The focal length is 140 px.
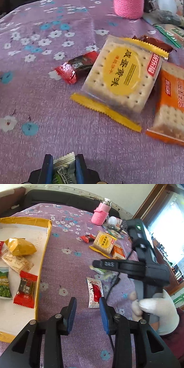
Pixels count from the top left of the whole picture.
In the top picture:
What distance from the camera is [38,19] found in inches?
13.84

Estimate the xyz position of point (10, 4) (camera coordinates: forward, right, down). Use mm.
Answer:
(1160, -783, -1019)

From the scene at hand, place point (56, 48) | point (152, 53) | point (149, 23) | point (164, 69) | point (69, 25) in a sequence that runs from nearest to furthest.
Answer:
point (152, 53), point (164, 69), point (56, 48), point (69, 25), point (149, 23)

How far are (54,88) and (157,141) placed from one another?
13.4 cm

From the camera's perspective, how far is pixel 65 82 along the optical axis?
0.589 ft

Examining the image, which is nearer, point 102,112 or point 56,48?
point 102,112

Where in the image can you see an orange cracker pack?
(177, 104)

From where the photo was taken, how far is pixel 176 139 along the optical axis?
0.121m

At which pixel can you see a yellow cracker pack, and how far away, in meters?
(124,76), 0.146 meters

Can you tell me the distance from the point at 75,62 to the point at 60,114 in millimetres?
72

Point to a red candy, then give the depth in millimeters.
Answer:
[77, 65], 177 millimeters

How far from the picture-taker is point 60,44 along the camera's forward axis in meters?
0.238

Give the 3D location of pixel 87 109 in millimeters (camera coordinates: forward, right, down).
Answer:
(154, -5, 19)

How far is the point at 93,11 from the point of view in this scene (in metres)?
0.366

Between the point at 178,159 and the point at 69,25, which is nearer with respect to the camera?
the point at 178,159

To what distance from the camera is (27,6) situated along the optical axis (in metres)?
0.486

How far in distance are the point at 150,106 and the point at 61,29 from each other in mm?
215

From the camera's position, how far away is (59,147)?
125 mm

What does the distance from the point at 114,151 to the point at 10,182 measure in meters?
0.106

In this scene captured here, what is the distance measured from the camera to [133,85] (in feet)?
0.467
